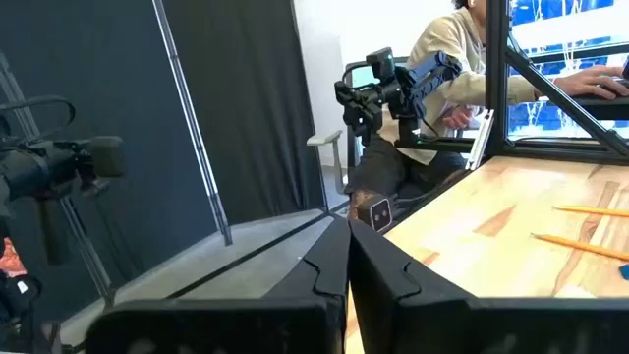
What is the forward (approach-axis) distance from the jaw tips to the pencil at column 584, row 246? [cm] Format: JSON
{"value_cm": 23.0}
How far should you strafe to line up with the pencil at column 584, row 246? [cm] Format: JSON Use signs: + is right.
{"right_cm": 30.4}
